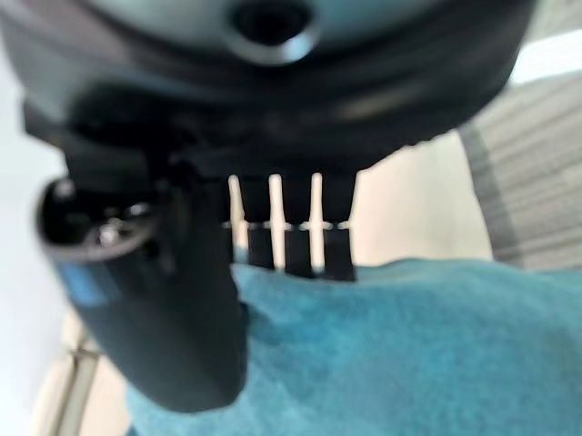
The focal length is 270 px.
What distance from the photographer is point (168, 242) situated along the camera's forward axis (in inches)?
2.50

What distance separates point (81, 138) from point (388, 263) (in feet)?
0.395

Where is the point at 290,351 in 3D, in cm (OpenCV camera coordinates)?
(0.0, 4.6, 10.3)

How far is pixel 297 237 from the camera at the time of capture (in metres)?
0.137

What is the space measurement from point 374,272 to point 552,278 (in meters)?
0.067

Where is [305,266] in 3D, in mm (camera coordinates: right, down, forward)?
(7, 20, 137)

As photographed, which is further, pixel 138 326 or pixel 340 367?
pixel 340 367

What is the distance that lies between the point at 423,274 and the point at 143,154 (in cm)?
10.8

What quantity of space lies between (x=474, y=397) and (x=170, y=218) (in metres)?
0.108

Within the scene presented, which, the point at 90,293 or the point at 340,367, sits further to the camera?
the point at 340,367

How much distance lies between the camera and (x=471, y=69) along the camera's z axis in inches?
1.96

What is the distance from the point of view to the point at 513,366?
91mm

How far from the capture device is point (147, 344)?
71mm

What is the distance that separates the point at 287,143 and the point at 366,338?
0.264 ft

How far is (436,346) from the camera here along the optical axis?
0.099 metres

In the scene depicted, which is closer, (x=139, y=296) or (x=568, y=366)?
(x=139, y=296)

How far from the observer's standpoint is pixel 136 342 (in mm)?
70

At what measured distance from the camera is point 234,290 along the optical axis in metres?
0.085

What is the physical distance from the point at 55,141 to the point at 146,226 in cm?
2.6

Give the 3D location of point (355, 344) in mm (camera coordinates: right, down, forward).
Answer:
(25, 44, 104)

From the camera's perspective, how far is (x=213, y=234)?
0.075m
